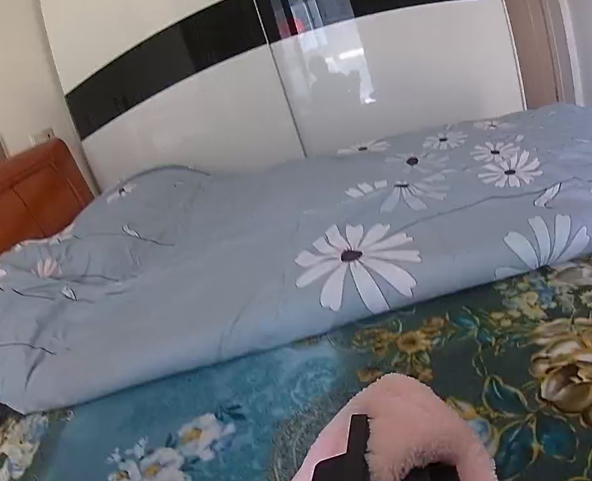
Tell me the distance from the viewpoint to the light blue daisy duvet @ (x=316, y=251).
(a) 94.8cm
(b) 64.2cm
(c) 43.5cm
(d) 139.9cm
(b)
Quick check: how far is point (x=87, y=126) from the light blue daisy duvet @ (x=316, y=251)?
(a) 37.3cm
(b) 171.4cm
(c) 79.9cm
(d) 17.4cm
(b)
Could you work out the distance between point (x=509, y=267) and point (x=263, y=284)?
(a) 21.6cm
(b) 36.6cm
(b)
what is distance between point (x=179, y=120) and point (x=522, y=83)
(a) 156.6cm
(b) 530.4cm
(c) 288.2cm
(a)
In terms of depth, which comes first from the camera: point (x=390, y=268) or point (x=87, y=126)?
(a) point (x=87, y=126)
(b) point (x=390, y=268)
(b)
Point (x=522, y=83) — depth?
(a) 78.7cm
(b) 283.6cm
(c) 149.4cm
(c)
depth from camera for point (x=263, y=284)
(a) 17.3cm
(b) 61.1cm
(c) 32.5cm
(b)
